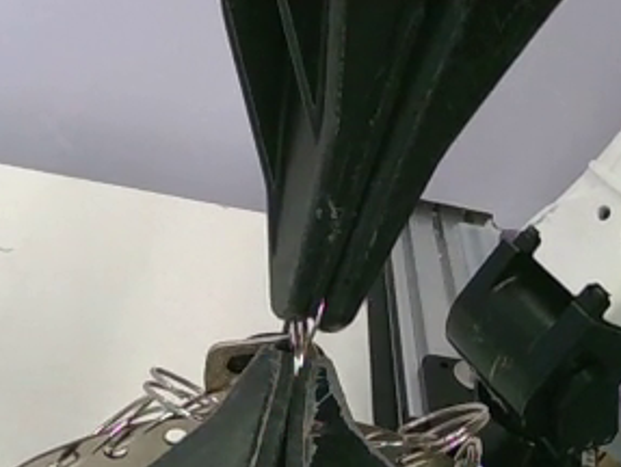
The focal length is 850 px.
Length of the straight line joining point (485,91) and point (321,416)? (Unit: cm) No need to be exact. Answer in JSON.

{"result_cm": 7}

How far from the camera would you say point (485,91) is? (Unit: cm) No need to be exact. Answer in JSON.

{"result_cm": 15}

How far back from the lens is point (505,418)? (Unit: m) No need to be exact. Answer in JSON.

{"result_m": 0.43}

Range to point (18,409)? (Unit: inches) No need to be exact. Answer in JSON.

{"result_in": 18}

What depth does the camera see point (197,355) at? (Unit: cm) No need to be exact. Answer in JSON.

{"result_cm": 52}

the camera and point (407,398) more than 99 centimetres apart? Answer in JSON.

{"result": false}

